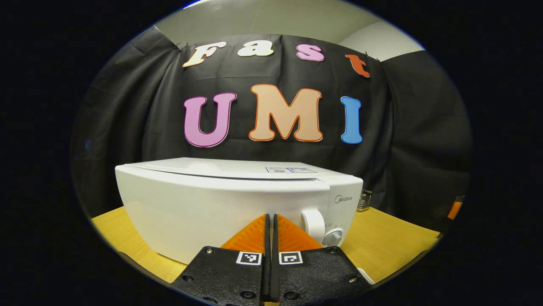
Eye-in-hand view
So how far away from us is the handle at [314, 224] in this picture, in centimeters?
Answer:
~12.3 cm
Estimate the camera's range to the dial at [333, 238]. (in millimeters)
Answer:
~145 mm
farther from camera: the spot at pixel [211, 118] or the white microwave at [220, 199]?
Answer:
the spot at pixel [211, 118]
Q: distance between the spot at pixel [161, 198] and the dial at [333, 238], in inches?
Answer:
~9.7 in
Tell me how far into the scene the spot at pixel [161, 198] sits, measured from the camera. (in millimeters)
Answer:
~129 mm
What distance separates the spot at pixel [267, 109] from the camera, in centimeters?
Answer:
~57.1 cm
